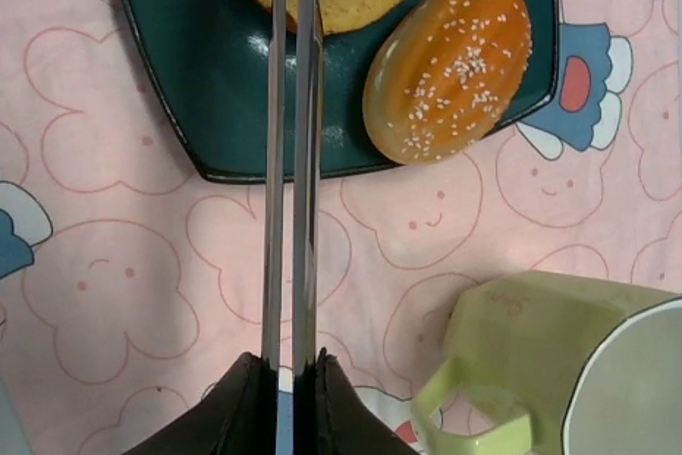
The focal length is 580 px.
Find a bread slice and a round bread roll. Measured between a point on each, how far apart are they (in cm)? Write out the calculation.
Bread slice: at (358, 0), depth ≈ 22.0 cm
Round bread roll: at (446, 75), depth ≈ 21.2 cm
Offset in the image plane ≈ 4.5 cm
Depth offset = 22.0 − 21.2 = 0.8 cm
Total distance = √(offset in the image plane² + depth offset²) = √(4.5² + 0.8²) = 4.6 cm
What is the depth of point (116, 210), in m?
0.244
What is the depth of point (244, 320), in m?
0.269
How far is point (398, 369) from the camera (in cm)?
29.4
